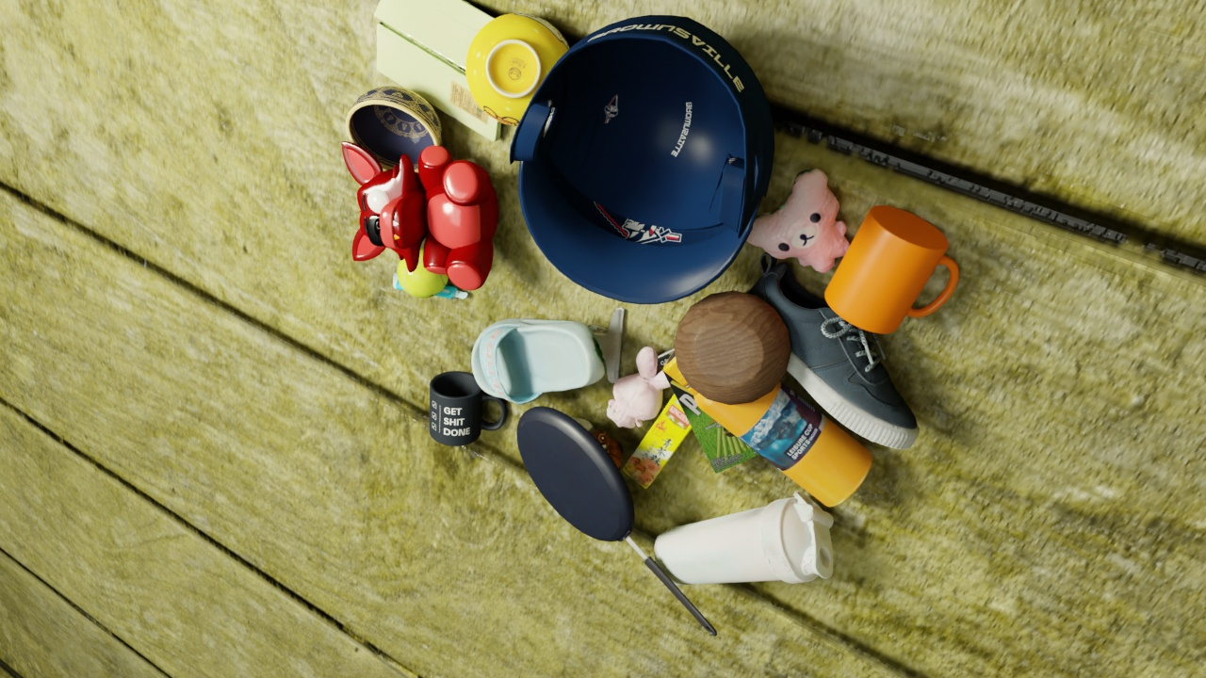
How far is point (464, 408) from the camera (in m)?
1.144
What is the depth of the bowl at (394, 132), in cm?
103.6
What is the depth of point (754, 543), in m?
0.973
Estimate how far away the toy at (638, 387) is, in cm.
103.1
